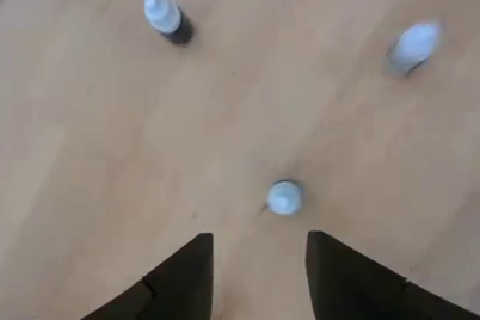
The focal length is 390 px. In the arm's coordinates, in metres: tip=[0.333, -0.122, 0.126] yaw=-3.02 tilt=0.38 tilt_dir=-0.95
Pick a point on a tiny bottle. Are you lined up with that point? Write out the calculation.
Tiny bottle: pixel (168, 22)
Spot straight below the gripper: (281, 217)
Offset right in the image ≈ -0.059 m
Offset up in the image ≈ 0.110 m
Image right, in the arm's axes = (cos(yaw), sin(yaw)) = (cos(-3.02), sin(-3.02)) = (-0.993, -0.121)
Image up, in the arm's axes = (-sin(yaw), cos(yaw)) = (0.121, -0.993)
Move = offset right × image right + offset up × image up = -0.059 × (-0.993, -0.121) + 0.110 × (0.121, -0.993) = (0.072, -0.102) m
Goal = tip + move = (0.333, -0.122) + (0.072, -0.102) = (0.405, -0.224) m
Distance to move = √(0.072² + (-0.102)²) = 0.125 m
Lined up (within 0.02 m)? 0.125 ≥ 0.02, so no
